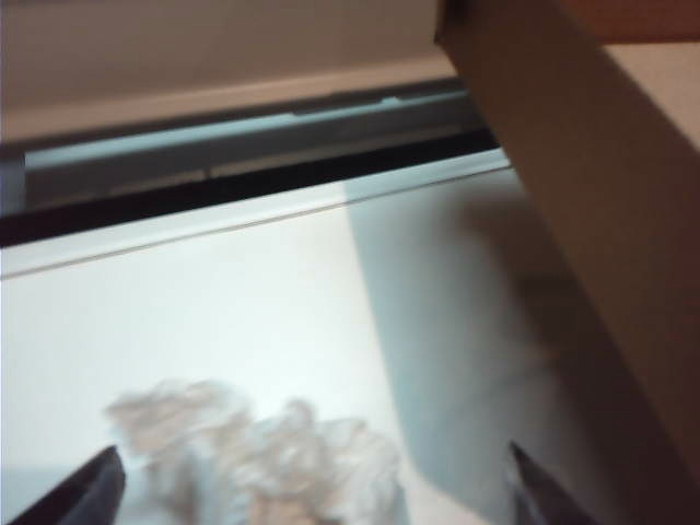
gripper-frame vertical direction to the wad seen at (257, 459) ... down
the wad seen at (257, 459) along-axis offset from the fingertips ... 35 mm
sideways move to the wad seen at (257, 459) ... 21 mm to the left
